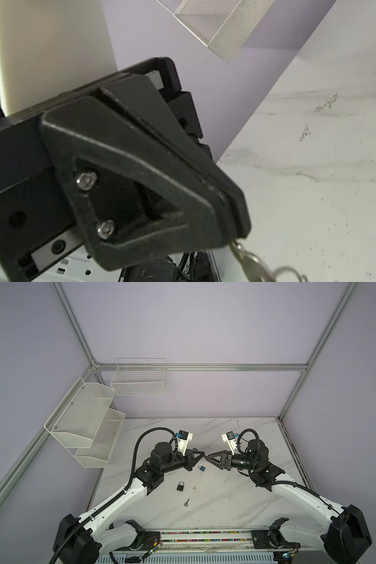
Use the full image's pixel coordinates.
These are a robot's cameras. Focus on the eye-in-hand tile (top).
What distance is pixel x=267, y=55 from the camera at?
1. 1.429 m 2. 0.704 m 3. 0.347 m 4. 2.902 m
2
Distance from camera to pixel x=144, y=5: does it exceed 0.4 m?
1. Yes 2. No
1
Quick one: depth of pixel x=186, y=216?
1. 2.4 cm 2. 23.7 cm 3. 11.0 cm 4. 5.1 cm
3
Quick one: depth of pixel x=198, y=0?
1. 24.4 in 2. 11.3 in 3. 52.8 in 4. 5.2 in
1
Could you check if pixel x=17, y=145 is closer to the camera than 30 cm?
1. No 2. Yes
2
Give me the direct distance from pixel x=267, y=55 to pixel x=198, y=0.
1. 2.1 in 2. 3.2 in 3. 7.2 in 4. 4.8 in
3
